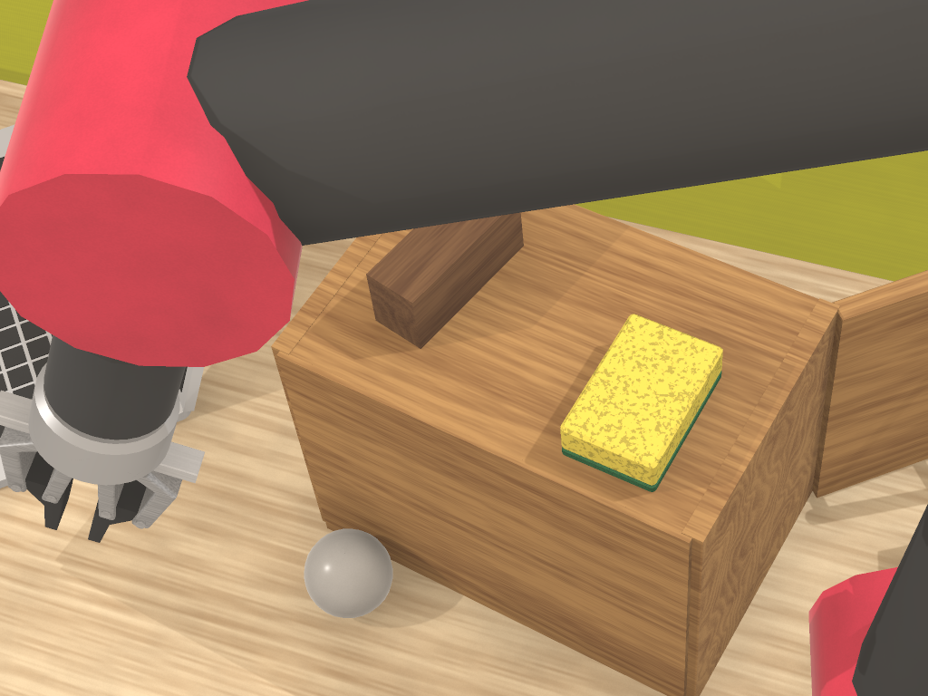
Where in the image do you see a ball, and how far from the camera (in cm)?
(348, 573), 108.7 cm

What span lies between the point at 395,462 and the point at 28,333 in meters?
0.375

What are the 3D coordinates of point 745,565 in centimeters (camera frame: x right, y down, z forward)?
(16.8, 13.0, 104.5)

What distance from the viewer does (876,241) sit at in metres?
1.523

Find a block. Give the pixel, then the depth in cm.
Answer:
(439, 273), 98.0 cm

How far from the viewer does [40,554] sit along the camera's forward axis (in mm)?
1177

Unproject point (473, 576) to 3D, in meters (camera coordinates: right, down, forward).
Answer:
(0.006, 0.144, 1.099)

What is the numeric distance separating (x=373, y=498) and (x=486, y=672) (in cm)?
13.1

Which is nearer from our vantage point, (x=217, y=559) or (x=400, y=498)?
(x=400, y=498)

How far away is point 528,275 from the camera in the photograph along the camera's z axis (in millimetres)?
1029

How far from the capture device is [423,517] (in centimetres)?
107.1

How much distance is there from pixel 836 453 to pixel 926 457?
83 mm

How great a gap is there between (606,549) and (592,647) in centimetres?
13.4

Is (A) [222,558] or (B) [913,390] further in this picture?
(A) [222,558]

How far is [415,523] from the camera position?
3.560 ft

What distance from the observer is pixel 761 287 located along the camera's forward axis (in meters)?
1.009

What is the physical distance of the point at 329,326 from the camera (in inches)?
40.13

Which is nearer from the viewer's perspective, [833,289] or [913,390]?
[913,390]

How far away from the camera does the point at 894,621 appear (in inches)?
30.03
